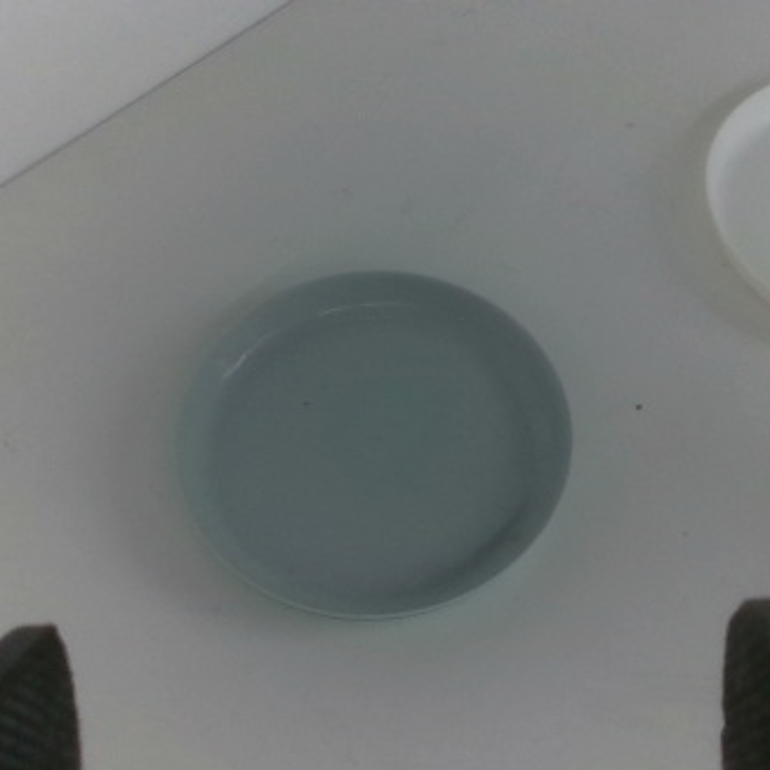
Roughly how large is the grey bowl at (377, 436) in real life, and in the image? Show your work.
Actual size ≈ 18.7 cm
Edges: (203, 528), (544, 357)
Size in the image = √((544 − 203)² + (528 − 357)²) = 381 px
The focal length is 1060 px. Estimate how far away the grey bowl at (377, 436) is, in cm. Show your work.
Distance = focal length × actual size ÷ size in the image = 1060 × 18.7 ÷ 381 = 52.0 cm
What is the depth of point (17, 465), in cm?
53.1
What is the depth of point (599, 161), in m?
0.625
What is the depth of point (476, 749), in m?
0.446
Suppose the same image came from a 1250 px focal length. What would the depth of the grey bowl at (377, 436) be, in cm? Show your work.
Distance = focal length × actual size ÷ size in the image = 1250 × 18.7 ÷ 381 = 61.4 cm
